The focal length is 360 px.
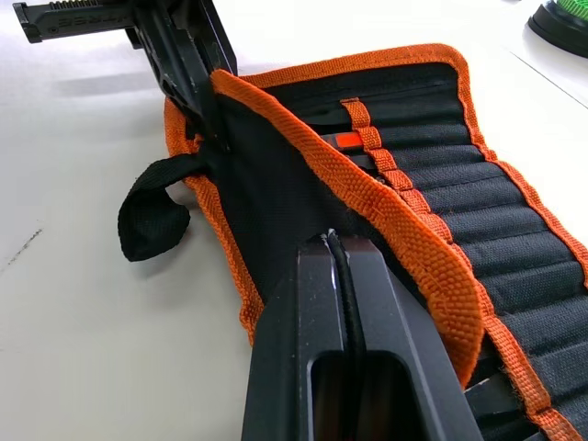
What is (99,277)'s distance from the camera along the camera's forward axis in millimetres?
123

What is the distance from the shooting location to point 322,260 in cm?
7.5

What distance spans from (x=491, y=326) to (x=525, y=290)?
25 millimetres

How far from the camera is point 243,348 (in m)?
0.11

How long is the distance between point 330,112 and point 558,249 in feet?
0.38

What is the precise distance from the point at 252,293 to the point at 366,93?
4.76 inches

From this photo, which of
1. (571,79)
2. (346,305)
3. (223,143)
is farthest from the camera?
(571,79)

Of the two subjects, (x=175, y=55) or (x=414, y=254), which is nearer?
(x=414, y=254)

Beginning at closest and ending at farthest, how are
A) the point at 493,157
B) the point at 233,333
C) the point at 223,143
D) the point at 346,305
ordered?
the point at 346,305 < the point at 233,333 < the point at 223,143 < the point at 493,157

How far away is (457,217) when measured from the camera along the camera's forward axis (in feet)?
0.49

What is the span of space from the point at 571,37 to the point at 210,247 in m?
0.37

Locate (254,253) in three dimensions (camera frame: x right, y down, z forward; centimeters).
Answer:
(-1.4, 1.2, 12.4)

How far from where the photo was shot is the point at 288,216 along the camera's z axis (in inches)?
4.86

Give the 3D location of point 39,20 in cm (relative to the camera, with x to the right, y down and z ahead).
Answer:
(-10.8, -8.3, 15.1)

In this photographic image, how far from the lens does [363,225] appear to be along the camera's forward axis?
10.9 centimetres

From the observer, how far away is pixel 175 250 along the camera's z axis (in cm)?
13.2

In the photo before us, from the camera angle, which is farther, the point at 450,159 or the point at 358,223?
the point at 450,159

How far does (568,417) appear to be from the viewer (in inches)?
4.04

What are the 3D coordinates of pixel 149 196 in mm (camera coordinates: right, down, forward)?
(-53, -8, 132)

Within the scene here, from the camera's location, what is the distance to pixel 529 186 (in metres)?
0.17

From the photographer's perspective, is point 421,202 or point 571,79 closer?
point 421,202

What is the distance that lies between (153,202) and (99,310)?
41 millimetres
